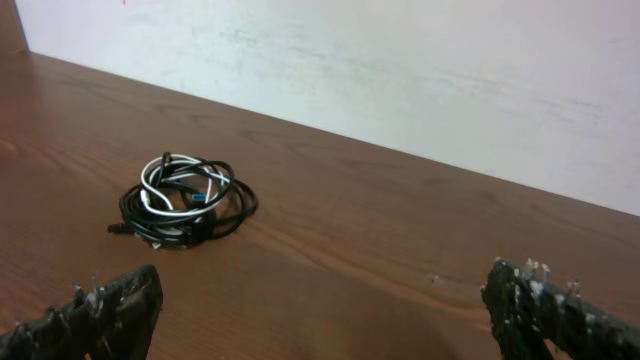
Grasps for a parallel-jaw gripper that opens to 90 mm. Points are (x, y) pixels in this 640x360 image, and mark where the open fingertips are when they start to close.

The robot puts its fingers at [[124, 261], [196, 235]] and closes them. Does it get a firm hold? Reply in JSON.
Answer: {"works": false, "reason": "finger_hits_object"}

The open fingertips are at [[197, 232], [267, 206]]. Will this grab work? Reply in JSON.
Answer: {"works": false, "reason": "finger_hits_object"}

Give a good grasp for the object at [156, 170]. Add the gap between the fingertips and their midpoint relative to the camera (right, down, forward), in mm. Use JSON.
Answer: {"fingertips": [[181, 203], [244, 195]], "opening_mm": 73, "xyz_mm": [-123, 25, 388]}

